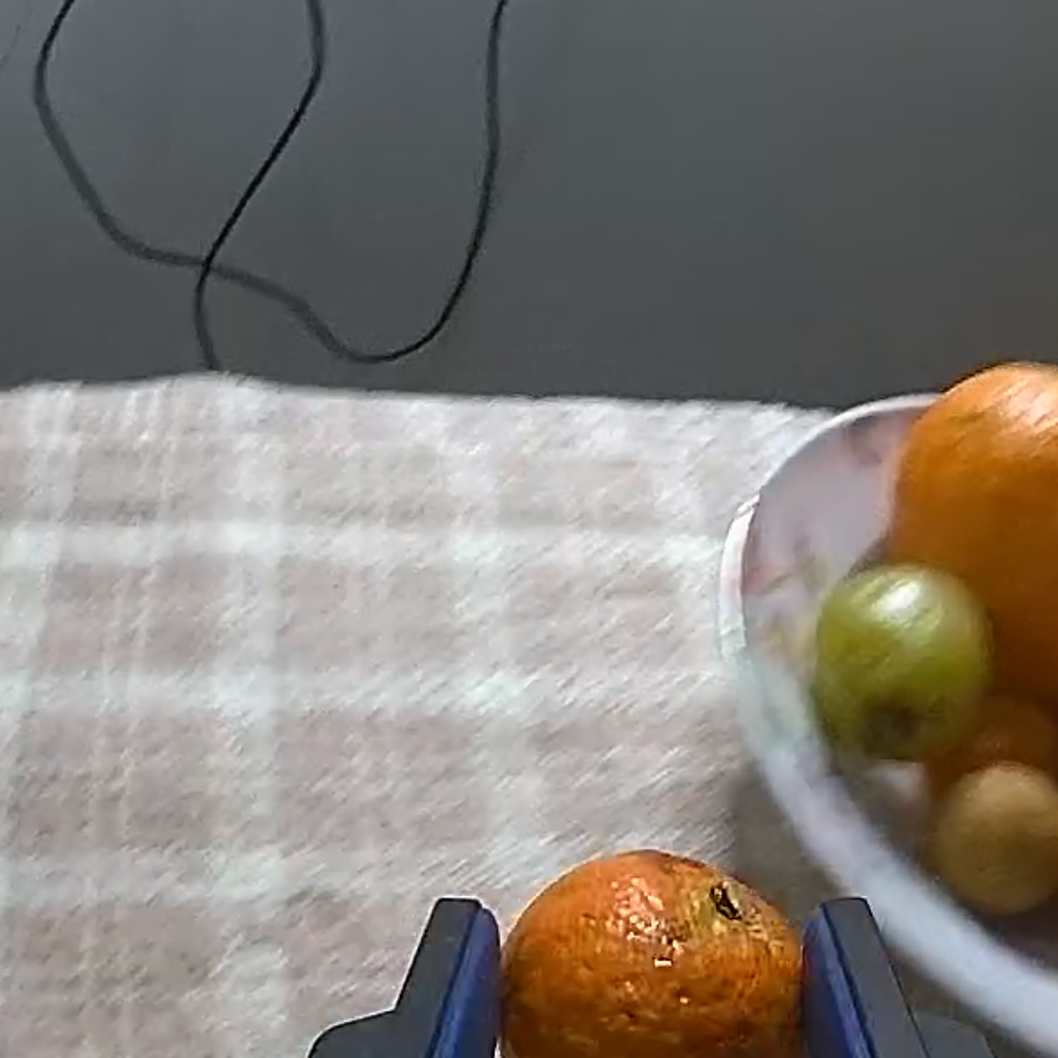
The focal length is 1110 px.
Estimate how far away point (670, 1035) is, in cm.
11.1
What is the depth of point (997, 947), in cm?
17.3
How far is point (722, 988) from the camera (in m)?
0.112
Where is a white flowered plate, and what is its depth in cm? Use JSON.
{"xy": [1037, 979], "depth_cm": 16.8}
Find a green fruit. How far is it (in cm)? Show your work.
Position in the image: (898, 639)
Edges: (902, 565), (902, 758)
Size in pixels = 758 − 565 = 193 px
Physical size ≈ 3.3 cm
Distance from the camera = focal length × physical size / size in pixels = 1110 × 3.3 / 193 = 19.0 cm
